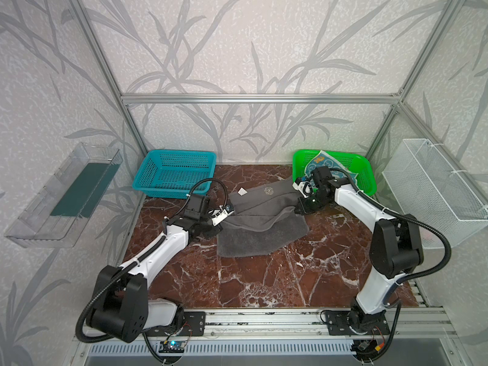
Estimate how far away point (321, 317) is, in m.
0.75
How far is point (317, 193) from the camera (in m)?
0.79
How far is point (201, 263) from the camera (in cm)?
89.0
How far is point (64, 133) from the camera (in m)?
0.70
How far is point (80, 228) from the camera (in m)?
0.62
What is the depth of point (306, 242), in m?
0.95
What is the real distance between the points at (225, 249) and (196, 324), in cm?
26.8
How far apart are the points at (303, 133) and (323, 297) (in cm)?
74.4
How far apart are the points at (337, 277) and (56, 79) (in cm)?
114.8
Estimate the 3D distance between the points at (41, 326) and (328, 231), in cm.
100.6
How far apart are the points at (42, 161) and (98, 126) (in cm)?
28.5
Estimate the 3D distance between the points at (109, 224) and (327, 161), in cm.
106.0
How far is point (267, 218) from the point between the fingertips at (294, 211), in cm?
12.6
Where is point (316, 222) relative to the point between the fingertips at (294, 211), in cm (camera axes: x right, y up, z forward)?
11.6, -5.8, 8.8
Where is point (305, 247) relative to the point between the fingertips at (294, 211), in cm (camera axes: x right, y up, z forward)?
4.6, -15.0, 1.3
